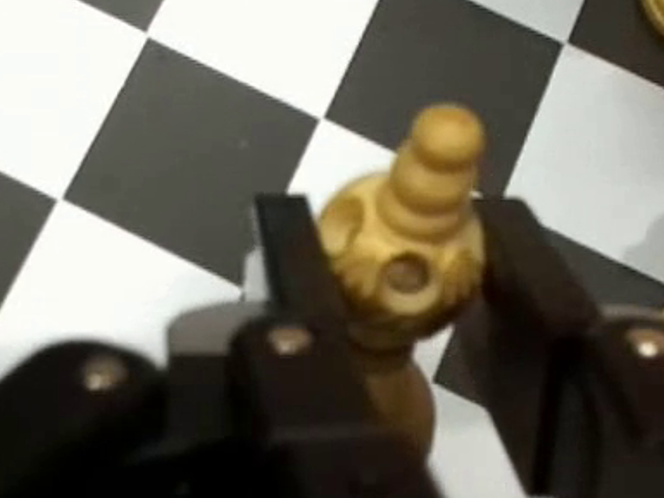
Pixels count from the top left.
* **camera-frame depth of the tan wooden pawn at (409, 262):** 15.9 cm.
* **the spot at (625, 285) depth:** 26.1 cm.
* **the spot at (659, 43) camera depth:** 27.7 cm.
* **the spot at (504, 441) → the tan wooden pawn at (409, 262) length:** 2.4 cm.
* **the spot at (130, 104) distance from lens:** 25.2 cm.
